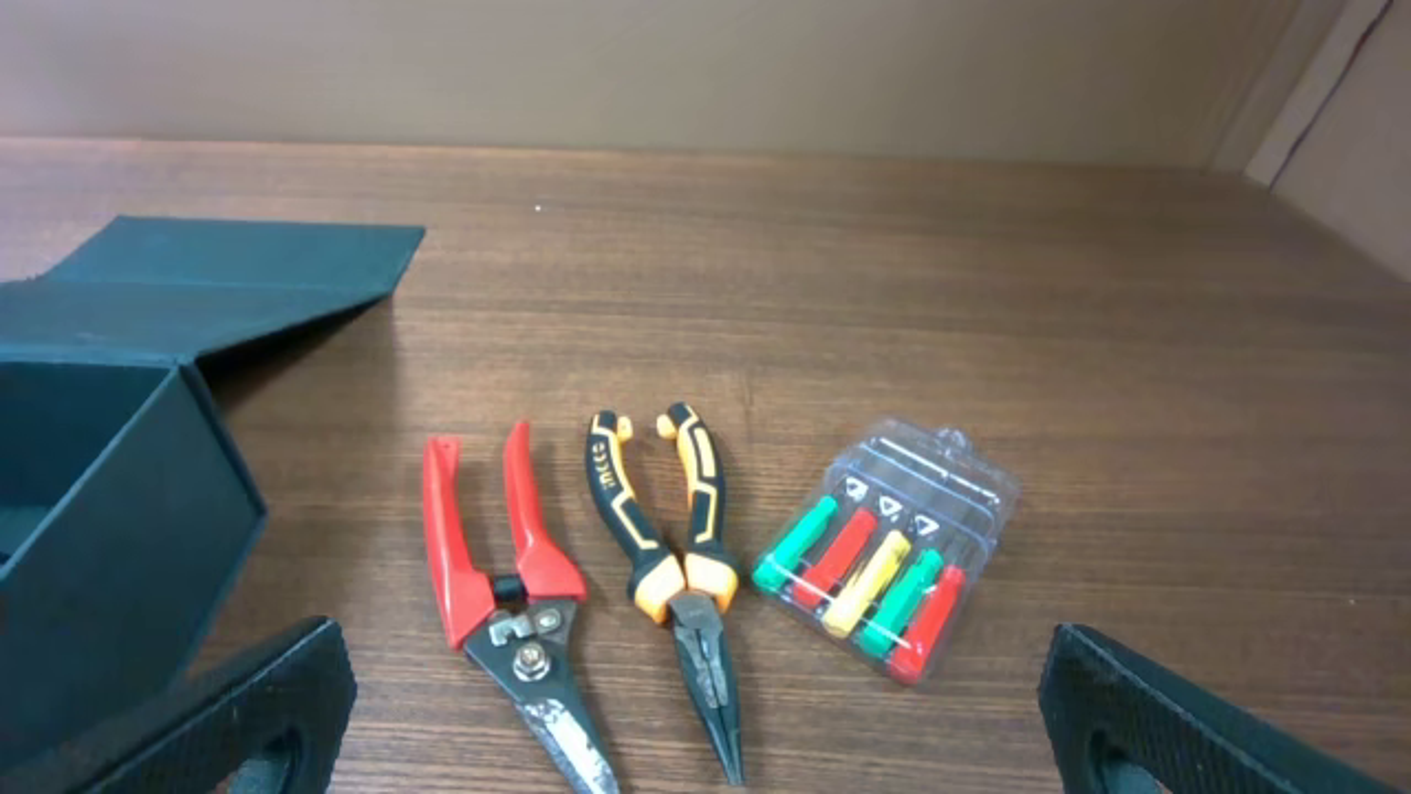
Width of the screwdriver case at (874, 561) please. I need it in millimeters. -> 72 millimeters
